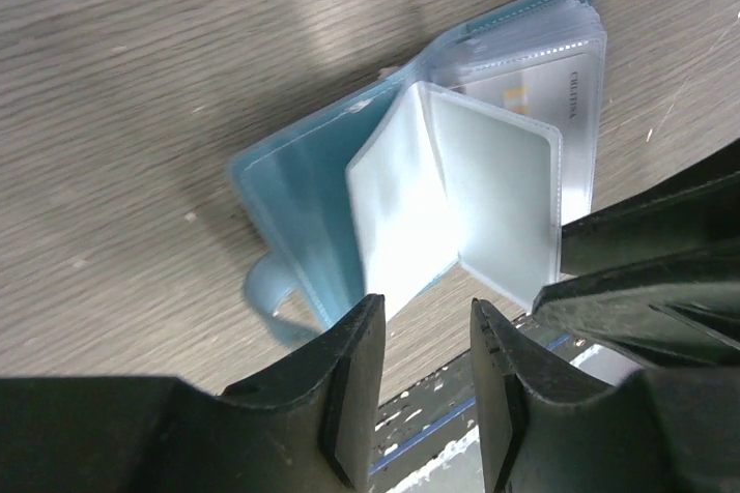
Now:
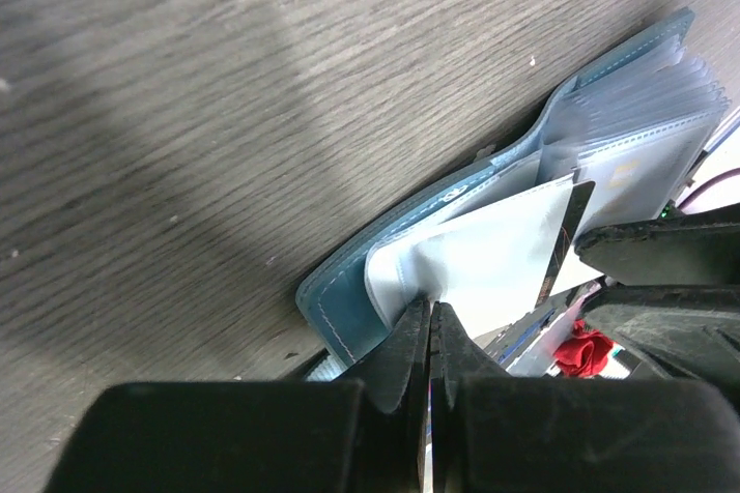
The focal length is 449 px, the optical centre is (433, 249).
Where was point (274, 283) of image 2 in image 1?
[205, 132]
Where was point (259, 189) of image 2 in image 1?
[177, 45]
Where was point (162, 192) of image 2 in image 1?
[108, 26]
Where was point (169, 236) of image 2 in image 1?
[117, 61]
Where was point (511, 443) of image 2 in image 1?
on the gripper
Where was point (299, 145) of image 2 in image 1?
[201, 19]
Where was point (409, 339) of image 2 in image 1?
on the gripper
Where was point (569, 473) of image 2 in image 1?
on the gripper
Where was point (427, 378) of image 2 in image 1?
on the gripper
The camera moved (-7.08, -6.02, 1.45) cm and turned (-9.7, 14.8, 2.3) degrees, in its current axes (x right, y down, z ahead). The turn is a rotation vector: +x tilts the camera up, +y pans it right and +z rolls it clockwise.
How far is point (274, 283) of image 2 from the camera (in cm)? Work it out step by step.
Same point in image 1: (205, 132)
Lens distortion: small
Corrected for the turn = (205, 132) rotated by (9.7, -14.8, -2.3) degrees = (0, 26)
Parallax in x = 0 - 274 = -274 px
Pixels from centre = 0 - 433 = -433 px
Depth = (focal length · move right - pixels from centre · move ahead) / parallax = (449 · (-7.08) - (-433) · 1.45) / (-274) = (-3178.92 - (-627.85)) / (-274) = -2551.07 / (-274) = 9.3 cm
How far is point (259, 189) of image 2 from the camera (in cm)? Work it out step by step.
Same point in image 1: (177, 45)
Lens distortion: small
Corrected for the turn = (177, 45) rotated by (9.7, -14.8, -2.3) degrees = (-68, -103)
Parallax in x = -68 - 259 = -327 px
Pixels from centre = -68 - 433 = -501 px
Depth = (focal length · move right - pixels from centre · move ahead) / parallax = (449 · (-7.08) - (-501) · 1.45) / (-327) = (-3178.92 - (-726.45)) / (-327) = -2452.47 / (-327) = 7.5 cm
